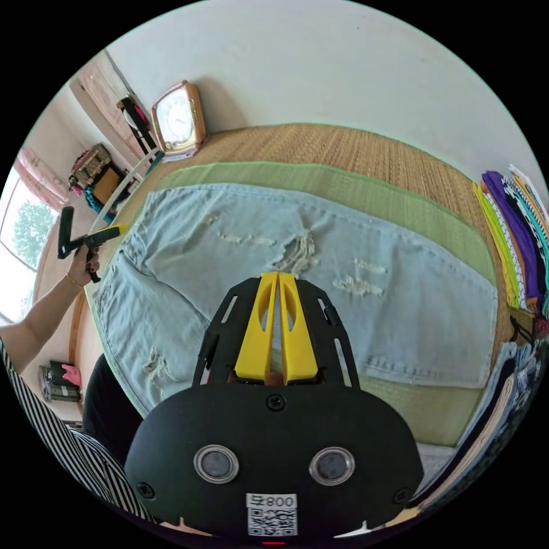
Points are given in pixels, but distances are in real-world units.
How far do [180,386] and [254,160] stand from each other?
0.631 metres

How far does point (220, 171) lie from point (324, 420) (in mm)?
610

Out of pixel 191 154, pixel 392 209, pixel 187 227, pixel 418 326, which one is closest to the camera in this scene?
pixel 418 326

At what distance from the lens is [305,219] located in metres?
0.303

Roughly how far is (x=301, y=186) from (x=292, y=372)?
38.7cm

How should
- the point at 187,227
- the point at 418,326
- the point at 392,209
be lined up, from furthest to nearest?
the point at 187,227, the point at 392,209, the point at 418,326

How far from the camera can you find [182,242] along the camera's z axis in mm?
359

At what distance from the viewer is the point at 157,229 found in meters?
0.419

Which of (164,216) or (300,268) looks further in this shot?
(164,216)

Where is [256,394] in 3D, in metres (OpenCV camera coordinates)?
(-0.007, 0.040, 0.047)

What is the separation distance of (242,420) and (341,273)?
25.3 cm

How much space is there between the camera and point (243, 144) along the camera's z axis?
0.487 meters

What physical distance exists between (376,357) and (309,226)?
25.8 cm

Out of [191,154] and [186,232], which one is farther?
[191,154]

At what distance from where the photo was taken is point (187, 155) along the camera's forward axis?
1.935 feet

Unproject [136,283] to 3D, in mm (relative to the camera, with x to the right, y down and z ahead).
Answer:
(-393, 15, 349)

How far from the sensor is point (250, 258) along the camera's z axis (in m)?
0.304

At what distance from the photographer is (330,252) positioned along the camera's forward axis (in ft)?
0.892

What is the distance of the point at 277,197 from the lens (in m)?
0.342

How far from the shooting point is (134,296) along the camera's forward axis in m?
0.345

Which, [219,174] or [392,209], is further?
[219,174]

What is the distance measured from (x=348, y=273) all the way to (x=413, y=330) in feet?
0.487

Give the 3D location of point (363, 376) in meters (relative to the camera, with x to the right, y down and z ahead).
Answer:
(0.133, 0.149, 0.197)
